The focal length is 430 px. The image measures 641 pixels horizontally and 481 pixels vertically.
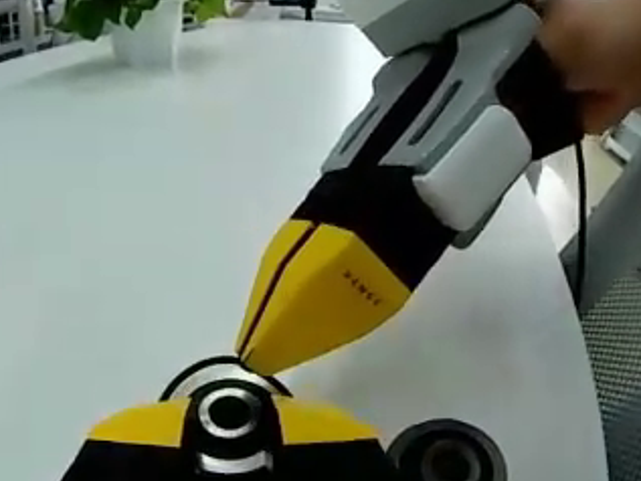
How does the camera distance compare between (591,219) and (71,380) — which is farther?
(591,219)

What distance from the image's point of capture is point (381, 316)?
11.1cm

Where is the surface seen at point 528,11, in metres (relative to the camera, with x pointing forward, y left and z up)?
(0.100, -0.064, 0.063)

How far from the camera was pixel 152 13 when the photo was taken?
2.066 feet

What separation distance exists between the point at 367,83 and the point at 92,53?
701 mm

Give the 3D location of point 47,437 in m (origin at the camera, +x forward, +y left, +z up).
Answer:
(0.119, 0.094, -0.075)

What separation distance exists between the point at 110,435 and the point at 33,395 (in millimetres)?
87

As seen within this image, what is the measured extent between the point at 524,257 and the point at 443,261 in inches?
2.36

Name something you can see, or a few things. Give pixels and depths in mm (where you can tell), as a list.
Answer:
- thin black rubber ring (211,368)
- small metal wheel (231,435): 119 mm

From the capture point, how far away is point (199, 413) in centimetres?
12.2

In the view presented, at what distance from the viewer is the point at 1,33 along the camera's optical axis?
1.915m

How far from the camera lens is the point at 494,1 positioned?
10.7cm

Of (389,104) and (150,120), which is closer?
(389,104)

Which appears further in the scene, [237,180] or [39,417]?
[237,180]

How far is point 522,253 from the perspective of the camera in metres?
0.254

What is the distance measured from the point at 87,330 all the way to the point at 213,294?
2.47 inches

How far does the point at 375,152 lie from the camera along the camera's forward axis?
0.139 metres

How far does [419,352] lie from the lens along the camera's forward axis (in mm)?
181
